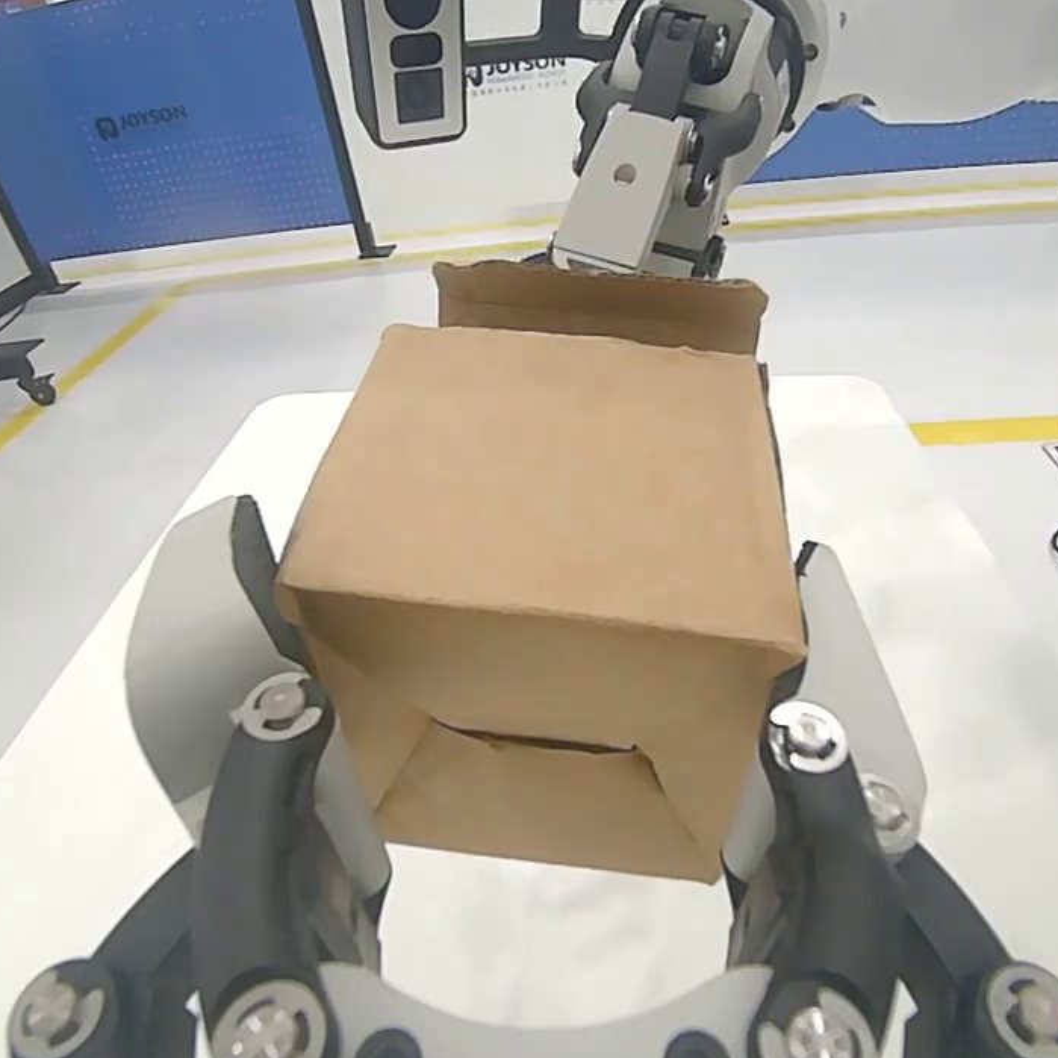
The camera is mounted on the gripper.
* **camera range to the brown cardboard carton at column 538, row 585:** 10.3 centimeters
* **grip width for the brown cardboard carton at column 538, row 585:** 7.5 centimeters
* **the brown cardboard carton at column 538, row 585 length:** 12.2 centimeters
